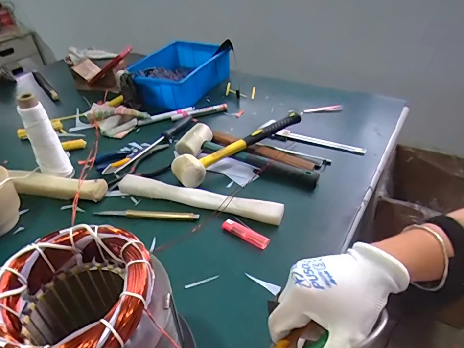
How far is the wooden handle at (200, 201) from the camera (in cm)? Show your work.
Endpoints: (118, 183), (283, 215)
Real size ≈ 28.9 cm
Apparent size = √((283 − 118)² + (215 − 183)²) = 168 px
Focal length ≈ 340 px
Depth = focal length × real size ÷ apparent size = 340 × 28.9 ÷ 168 = 58.5 cm
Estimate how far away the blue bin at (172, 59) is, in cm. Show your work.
Endpoints: (140, 97), (233, 47)
Real size ≈ 29.5 cm
Apparent size = √((233 − 140)² + (97 − 47)²) = 106 px
Depth = focal length × real size ÷ apparent size = 340 × 29.5 ÷ 106 = 94.6 cm
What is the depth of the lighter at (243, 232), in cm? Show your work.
Endpoints: (223, 222), (268, 245)
Real size ≈ 7.8 cm
Apparent size = √((268 − 223)² + (245 − 222)²) = 51 px
Depth = focal length × real size ÷ apparent size = 340 × 7.8 ÷ 51 = 52.0 cm
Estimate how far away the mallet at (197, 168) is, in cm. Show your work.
Endpoints: (181, 183), (294, 112)
Real size ≈ 26.3 cm
Apparent size = √((294 − 181)² + (183 − 112)²) = 133 px
Depth = focal length × real size ÷ apparent size = 340 × 26.3 ÷ 133 = 67.2 cm
